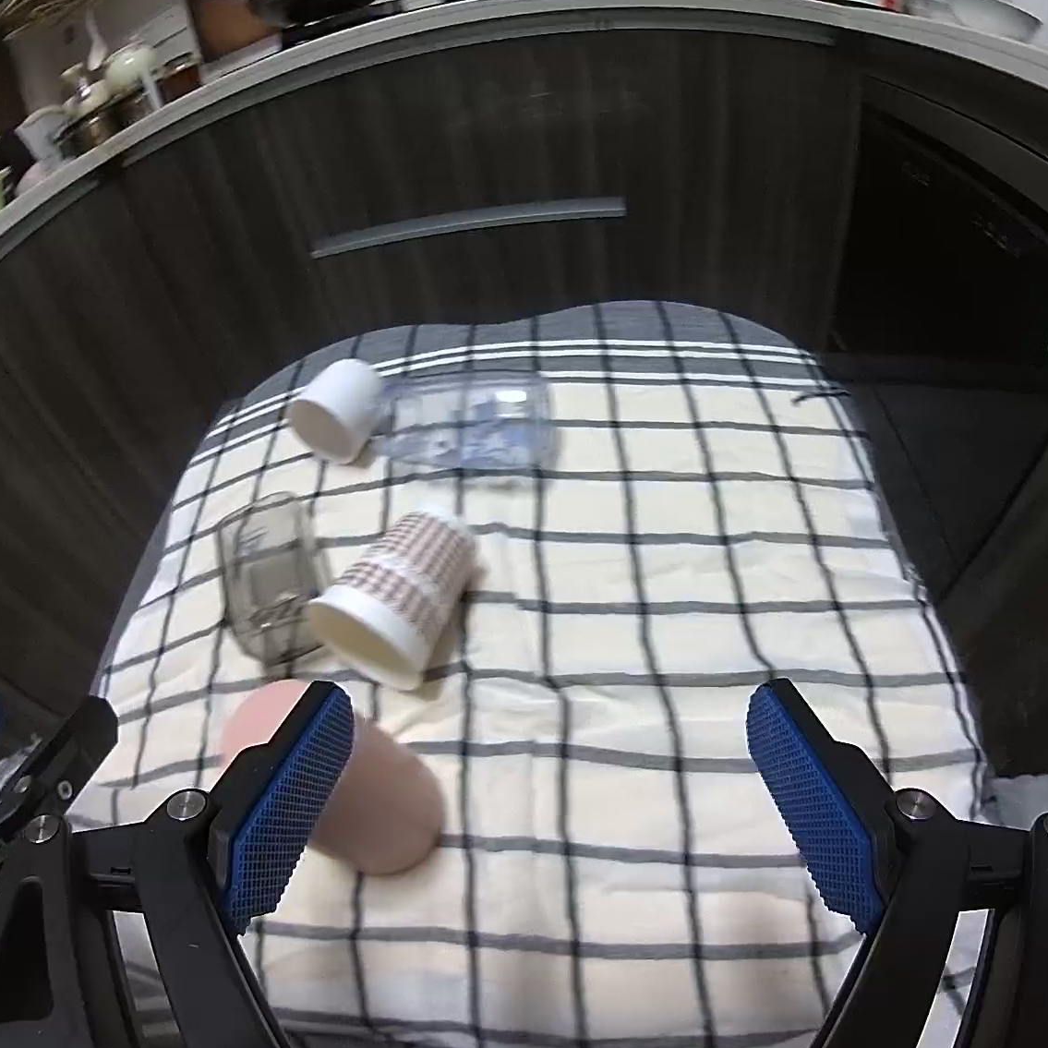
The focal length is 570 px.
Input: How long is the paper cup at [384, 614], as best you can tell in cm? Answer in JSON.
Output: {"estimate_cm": 10.2}
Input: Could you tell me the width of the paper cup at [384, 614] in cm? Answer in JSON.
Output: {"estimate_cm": 5.9}
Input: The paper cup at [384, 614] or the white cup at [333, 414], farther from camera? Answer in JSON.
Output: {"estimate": "white cup"}
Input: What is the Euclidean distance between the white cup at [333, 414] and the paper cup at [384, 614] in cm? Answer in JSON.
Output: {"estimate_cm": 18.9}
